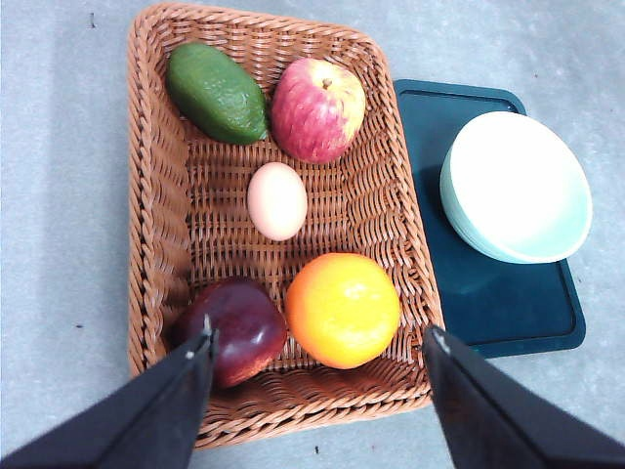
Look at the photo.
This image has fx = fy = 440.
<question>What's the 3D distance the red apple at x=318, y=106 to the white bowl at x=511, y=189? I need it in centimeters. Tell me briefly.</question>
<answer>Somewhere around 22.3 centimetres.</answer>
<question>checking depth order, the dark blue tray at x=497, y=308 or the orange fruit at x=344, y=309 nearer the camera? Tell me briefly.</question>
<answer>Going with the orange fruit.</answer>
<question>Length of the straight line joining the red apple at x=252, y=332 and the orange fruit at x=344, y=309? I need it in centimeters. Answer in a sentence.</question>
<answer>I'd say 5.9 centimetres.</answer>
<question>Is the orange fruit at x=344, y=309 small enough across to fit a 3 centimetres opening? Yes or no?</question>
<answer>no</answer>
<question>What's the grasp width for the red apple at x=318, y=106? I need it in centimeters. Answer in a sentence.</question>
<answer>I'd estimate 6.6 centimetres.</answer>
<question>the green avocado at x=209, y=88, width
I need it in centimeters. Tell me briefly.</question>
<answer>The green avocado at x=209, y=88: about 5.3 centimetres.</answer>
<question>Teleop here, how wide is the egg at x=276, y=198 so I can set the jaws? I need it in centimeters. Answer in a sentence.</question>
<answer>That'd be about 4.3 centimetres.</answer>
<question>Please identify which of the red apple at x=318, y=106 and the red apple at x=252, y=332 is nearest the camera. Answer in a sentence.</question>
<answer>The red apple at x=252, y=332 is nearer.</answer>
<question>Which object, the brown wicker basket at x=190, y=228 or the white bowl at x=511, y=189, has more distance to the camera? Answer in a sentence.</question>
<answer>The white bowl is deeper.</answer>
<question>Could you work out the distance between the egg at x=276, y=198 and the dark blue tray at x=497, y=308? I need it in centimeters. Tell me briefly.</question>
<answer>Just about 22.5 centimetres.</answer>
